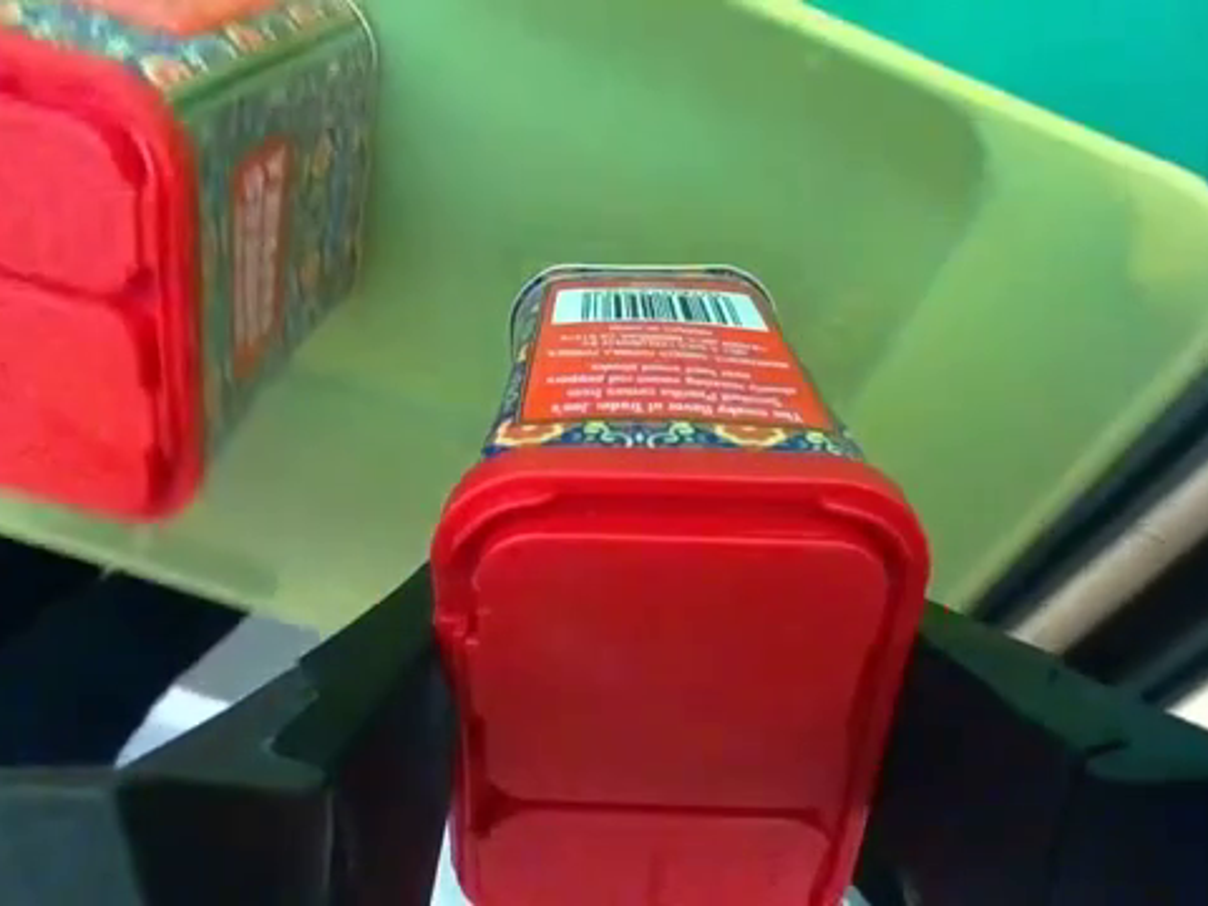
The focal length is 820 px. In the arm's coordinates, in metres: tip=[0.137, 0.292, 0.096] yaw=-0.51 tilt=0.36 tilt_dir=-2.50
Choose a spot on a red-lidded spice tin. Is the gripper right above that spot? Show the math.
Red-lidded spice tin: pixel (675, 658)
Where the gripper would land: (649, 597)
Gap right in the picture ≈ 0.003 m
Gap up in the picture ≈ 0.019 m (as if seen from straight overhead; perspective puts the point's pixel below the landing spot)
Picture right, in the arm's axes = (cos(yaw), sin(yaw)) = (cos(-0.51), sin(-0.51)) = (0.873, -0.488)
Picture up, in the arm's axes = (-sin(yaw), cos(yaw)) = (0.488, 0.873)
Move = gap right * picture right + gap up * picture up = 0.003 * (0.873, -0.488) + 0.019 * (0.488, 0.873) = (0.012, 0.015) m
Goal = tip + move = (0.137, 0.292) + (0.012, 0.015) = (0.149, 0.307) m
Length of the move = sqrt(0.012^2 + 0.015^2) = 0.019 m
Lined up (within 0.02 m)? 0.019 < 0.02, so yes
